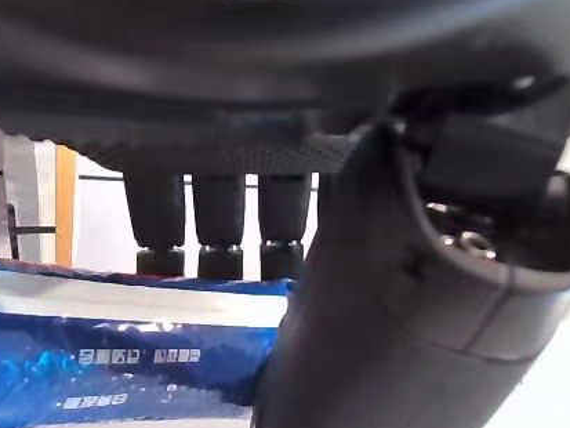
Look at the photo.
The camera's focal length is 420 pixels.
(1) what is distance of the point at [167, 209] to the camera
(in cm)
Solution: 12.7 centimeters
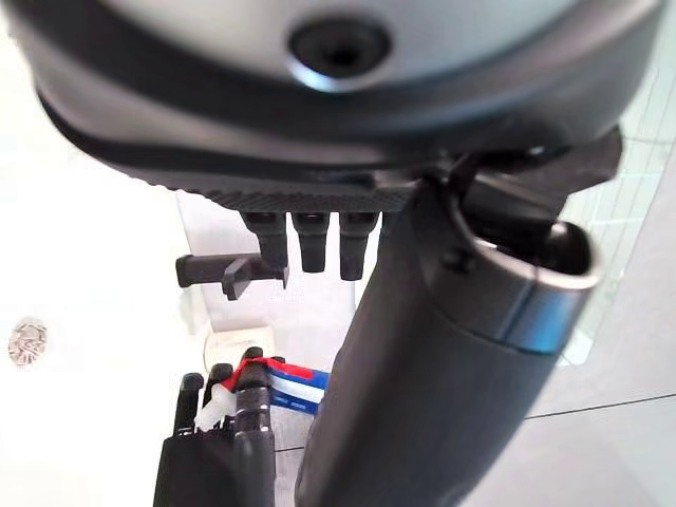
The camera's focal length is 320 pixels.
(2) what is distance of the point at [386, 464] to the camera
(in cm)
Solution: 7.1 centimeters
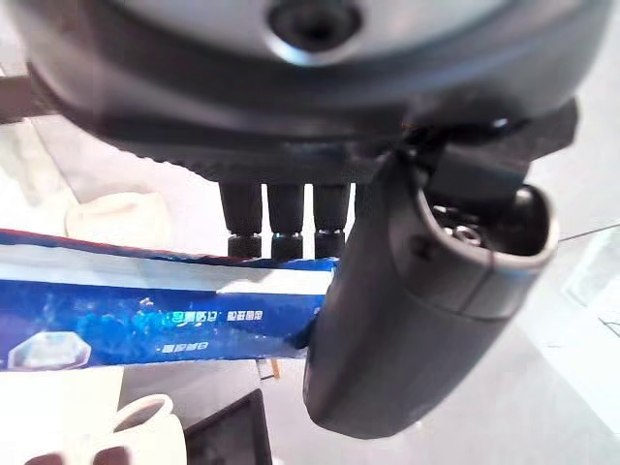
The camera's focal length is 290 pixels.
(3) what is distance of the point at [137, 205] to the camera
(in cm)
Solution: 48.7 centimeters
